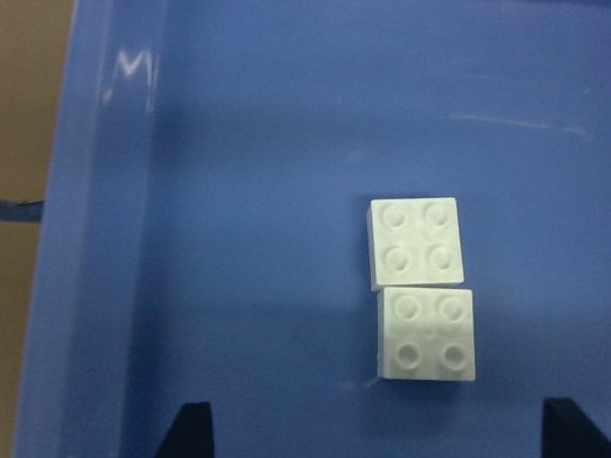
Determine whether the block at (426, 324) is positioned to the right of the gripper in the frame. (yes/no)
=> yes
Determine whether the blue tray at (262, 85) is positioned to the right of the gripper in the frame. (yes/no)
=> no
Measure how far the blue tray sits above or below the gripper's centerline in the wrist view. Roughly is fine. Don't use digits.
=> eleven centimetres up
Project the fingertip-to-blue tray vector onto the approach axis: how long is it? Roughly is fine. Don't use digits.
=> eleven centimetres
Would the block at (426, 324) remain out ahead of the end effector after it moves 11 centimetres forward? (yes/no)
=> no
